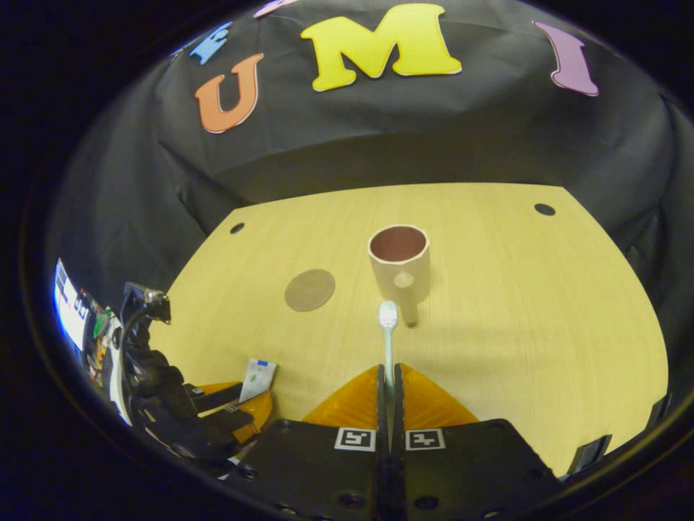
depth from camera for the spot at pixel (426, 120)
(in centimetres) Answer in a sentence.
Relative to the camera, the spot at pixel (426, 120) sits at a depth of 39.6 cm.

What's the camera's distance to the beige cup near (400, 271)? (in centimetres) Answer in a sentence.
From the viewpoint of this photo, the beige cup near (400, 271) is 24.9 cm away.

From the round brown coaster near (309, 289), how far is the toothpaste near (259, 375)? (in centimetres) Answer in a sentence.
The direct distance between the round brown coaster near (309, 289) and the toothpaste near (259, 375) works out to 17.7 cm.

